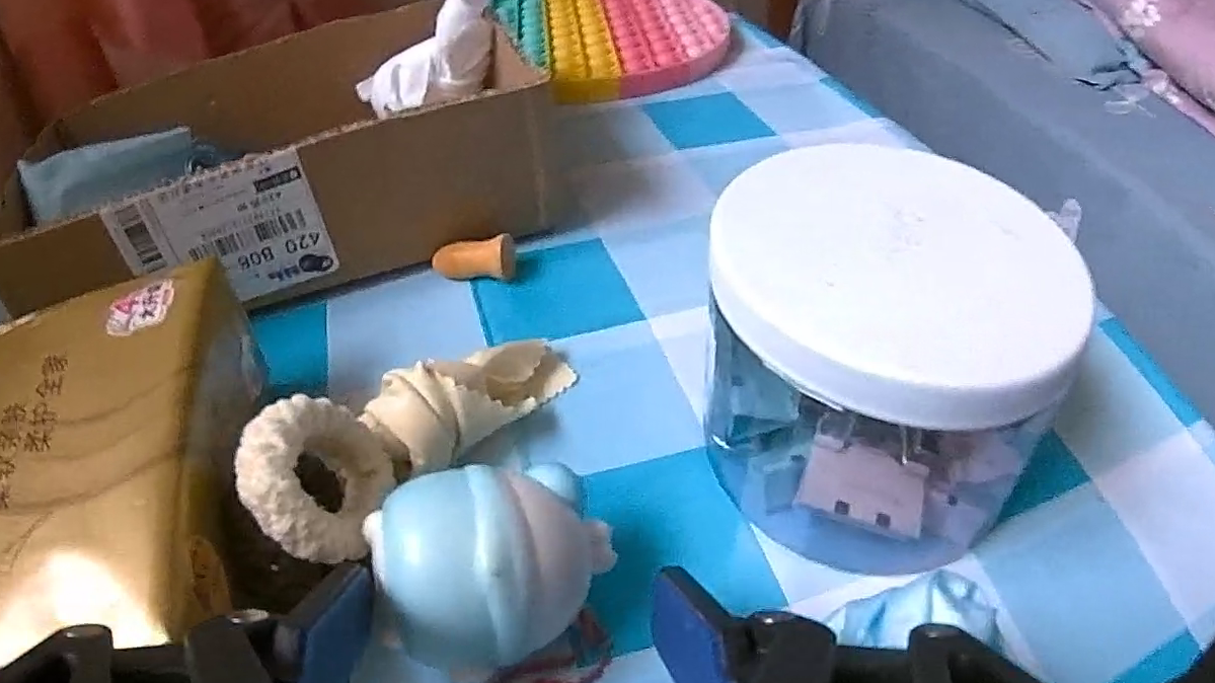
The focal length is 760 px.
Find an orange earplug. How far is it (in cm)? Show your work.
Position in the image: (477, 256)
Endpoints: (430, 258), (515, 257)
Size in pixels = sqrt((515 - 430)^2 + (258 - 257)^2) = 85 px
Physical size ≈ 3.3 cm
Distance = focal length * physical size / size in pixels = 760 * 3.3 / 85 = 29.5 cm
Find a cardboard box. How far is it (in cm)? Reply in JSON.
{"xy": [280, 199], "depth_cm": 25.1}
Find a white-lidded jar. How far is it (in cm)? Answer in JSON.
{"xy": [898, 340], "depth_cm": 13.6}
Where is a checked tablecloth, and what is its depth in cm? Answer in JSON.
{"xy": [624, 330], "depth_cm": 25.3}
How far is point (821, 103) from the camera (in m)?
0.360
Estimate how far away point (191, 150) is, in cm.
31.7
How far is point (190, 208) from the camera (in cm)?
24.2
